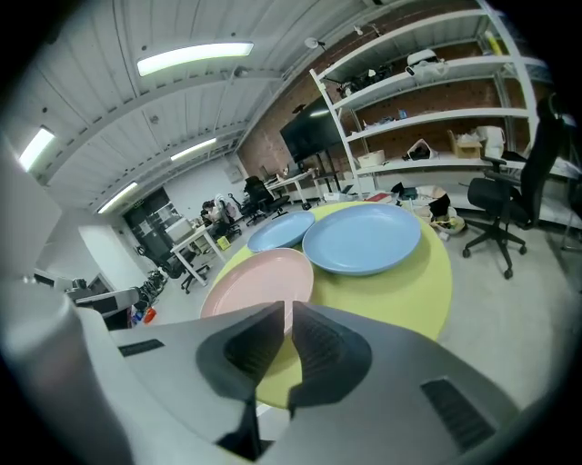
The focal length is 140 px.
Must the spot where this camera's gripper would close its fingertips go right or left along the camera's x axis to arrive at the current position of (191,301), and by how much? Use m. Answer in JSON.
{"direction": "left", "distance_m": 1.450}

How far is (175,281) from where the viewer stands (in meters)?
2.584

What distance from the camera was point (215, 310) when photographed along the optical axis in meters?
0.262

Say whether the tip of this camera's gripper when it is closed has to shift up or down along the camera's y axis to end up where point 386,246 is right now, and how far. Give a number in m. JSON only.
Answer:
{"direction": "up", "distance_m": 0.032}

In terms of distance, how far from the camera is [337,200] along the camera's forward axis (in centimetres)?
154.7

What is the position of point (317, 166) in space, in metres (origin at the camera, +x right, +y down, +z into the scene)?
(0.601, -1.392, 2.563)

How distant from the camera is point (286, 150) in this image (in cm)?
295.3

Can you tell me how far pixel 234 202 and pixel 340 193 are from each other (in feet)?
14.407

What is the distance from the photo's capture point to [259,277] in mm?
319

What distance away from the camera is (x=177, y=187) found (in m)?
3.896

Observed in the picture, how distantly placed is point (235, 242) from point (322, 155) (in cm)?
260.0

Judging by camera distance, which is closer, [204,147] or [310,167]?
[310,167]

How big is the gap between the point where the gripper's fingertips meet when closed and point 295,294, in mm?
140

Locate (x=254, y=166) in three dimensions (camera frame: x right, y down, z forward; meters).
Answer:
(-1.185, -2.413, 4.429)

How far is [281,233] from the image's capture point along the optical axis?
0.485 m

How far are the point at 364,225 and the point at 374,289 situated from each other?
183mm

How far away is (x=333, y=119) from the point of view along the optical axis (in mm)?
1431

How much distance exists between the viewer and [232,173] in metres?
4.887

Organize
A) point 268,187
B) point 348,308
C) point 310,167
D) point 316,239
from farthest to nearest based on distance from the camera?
point 268,187 > point 310,167 > point 316,239 > point 348,308

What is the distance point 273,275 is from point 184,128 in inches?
144.41

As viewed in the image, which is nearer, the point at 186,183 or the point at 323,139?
the point at 323,139

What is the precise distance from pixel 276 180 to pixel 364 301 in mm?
3752

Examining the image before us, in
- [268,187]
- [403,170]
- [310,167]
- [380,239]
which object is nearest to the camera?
[380,239]

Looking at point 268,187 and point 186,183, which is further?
point 186,183

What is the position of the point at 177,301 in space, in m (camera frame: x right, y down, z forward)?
(-1.899, 1.134, 1.850)

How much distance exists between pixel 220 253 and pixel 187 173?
406.0 centimetres

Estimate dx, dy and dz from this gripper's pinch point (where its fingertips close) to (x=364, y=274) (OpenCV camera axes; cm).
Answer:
(12.2, 0.6, 8.0)
